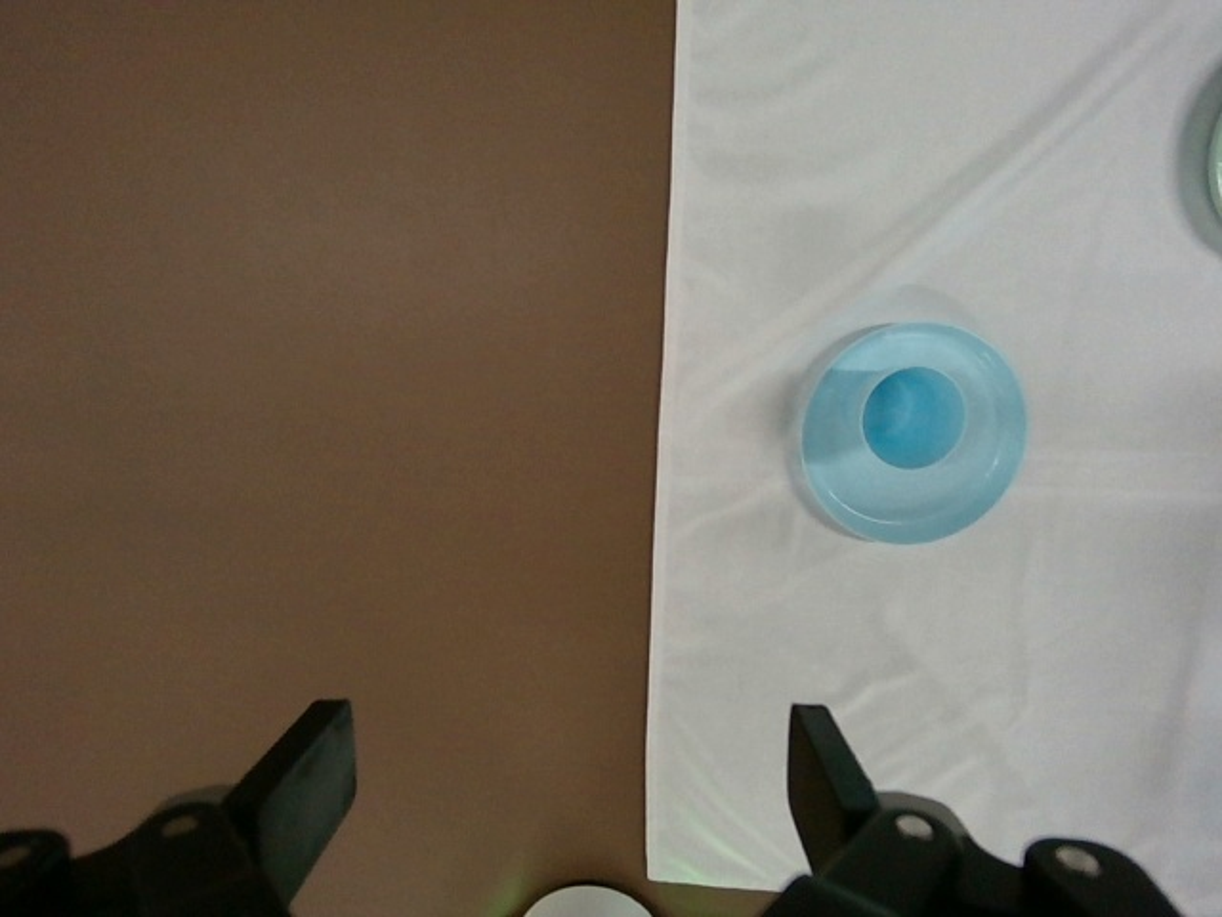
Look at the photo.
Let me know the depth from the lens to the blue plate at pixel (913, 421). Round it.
0.61 meters.

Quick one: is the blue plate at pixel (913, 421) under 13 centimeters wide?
No.

